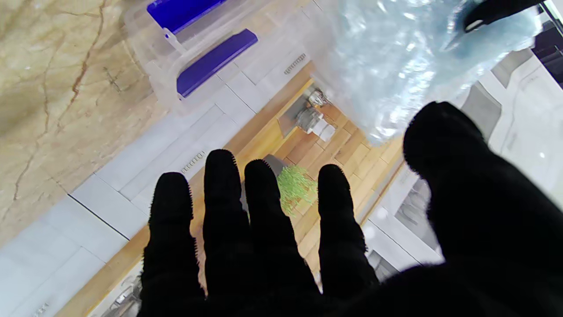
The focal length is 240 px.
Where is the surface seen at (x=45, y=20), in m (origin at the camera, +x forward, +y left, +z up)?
(0.162, 0.163, 0.095)

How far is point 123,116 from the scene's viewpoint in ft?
1.136

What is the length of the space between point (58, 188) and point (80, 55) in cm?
26.1

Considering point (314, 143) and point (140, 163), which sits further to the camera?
point (314, 143)

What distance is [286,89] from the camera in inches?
22.88

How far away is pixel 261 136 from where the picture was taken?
54.0 cm

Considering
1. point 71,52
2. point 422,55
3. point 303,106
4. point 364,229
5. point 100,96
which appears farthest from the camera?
point 303,106

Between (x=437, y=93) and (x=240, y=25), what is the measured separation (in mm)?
322

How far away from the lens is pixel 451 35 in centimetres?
23.7

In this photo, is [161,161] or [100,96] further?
[161,161]

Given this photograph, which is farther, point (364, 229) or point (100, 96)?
point (364, 229)

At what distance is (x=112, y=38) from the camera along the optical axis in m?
0.222

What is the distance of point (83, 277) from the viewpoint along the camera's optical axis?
40.5 centimetres

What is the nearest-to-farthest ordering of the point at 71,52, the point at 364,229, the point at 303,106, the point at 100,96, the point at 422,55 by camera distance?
the point at 71,52 → the point at 422,55 → the point at 100,96 → the point at 364,229 → the point at 303,106

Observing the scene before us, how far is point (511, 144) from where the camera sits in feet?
2.179

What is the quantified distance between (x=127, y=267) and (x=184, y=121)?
29.3cm

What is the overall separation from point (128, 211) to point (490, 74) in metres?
1.035

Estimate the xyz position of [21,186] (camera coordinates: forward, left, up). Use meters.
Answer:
(0.283, 0.312, -0.034)

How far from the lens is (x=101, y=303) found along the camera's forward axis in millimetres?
407

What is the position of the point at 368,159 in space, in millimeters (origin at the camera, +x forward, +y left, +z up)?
(563, -205, -3)

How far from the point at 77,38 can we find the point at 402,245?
23.90 inches

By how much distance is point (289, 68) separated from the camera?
0.594 meters

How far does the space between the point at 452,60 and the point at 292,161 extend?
34.5 centimetres
